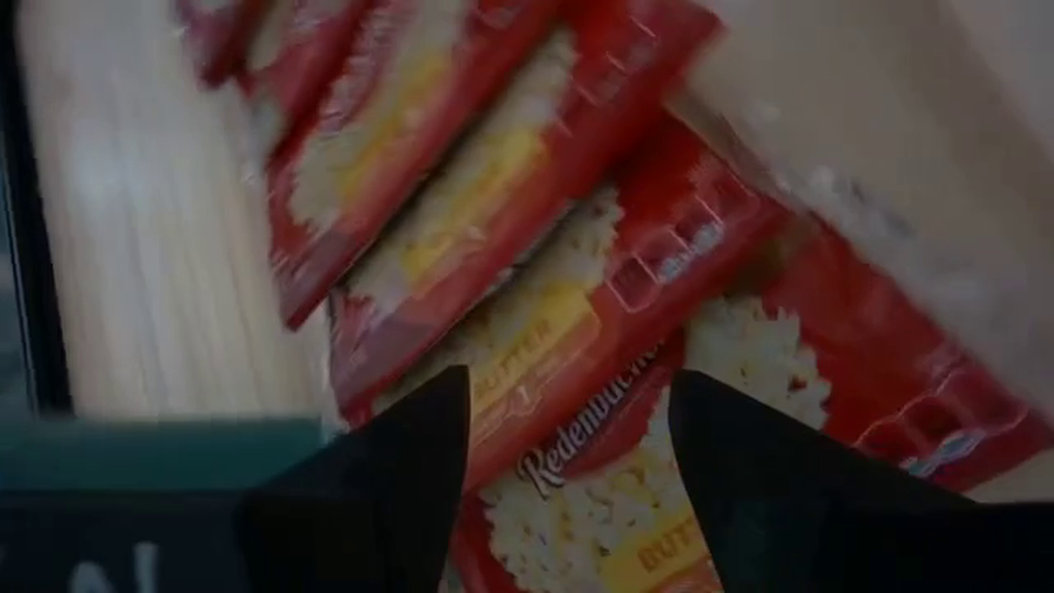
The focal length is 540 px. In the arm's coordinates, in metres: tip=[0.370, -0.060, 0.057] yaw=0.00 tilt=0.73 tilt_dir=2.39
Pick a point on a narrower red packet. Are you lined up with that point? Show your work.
Narrower red packet: at (565, 351)
Spot straight below the gripper: (674, 386)
Offset right in the picture: about -0.022 m
Offset up in the picture: about 0.010 m
Picture right, in the arm's axes = (cos(yaw), sin(yaw)) = (cos(0.00), sin(0.00)) = (1.000, 0.000)
Picture up, in the arm's axes = (-sin(yaw), cos(yaw)) = (0.000, 1.000)
Move = offset right * picture right + offset up * picture up = -0.022 * (1.000, 0.000) + 0.010 * (0.000, 1.000) = (-0.022, 0.010) m
Goal = tip + move = (0.370, -0.060) + (-0.022, 0.010) = (0.348, -0.050) m
Distance to move = sqrt((-0.022)^2 + 0.010^2) = 0.024 m
Lined up (within 0.02 m)? 0.024 >= 0.02, so no
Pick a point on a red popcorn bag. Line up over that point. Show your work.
Red popcorn bag: at (305, 40)
Spot straight below the gripper: (674, 386)
Offset right in the picture: about -0.145 m
Offset up in the picture: about 0.146 m
Picture right, in the arm's axes = (cos(yaw), sin(yaw)) = (cos(0.00), sin(0.00)) = (1.000, 0.000)
Picture up, in the arm's axes = (-sin(yaw), cos(yaw)) = (0.000, 1.000)
Move = offset right * picture right + offset up * picture up = -0.145 * (1.000, 0.000) + 0.146 * (0.000, 1.000) = (-0.145, 0.146) m
Goal = tip + move = (0.370, -0.060) + (-0.145, 0.146) = (0.225, 0.086) m
Distance to move = sqrt((-0.145)^2 + 0.146^2) = 0.206 m
Lined up before moving (within 0.02 m)? 0.206 >= 0.02, so no
